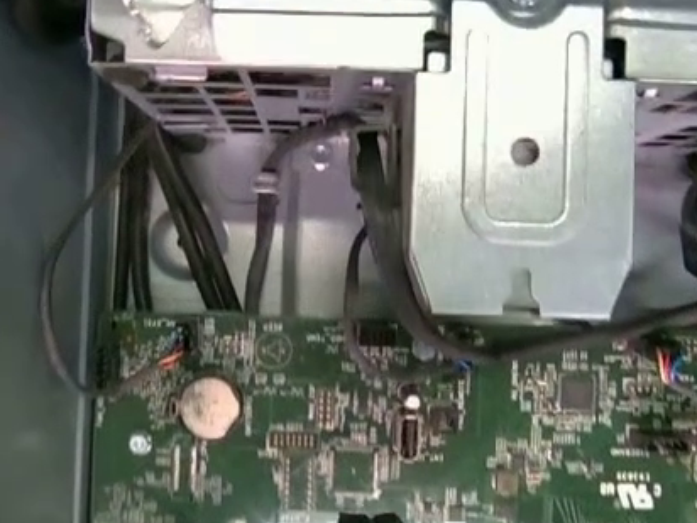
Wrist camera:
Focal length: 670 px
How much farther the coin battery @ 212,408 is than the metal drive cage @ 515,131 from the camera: 2.9 inches.
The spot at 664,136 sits 8.4 inches from the camera.
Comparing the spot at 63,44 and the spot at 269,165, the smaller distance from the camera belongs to the spot at 63,44.
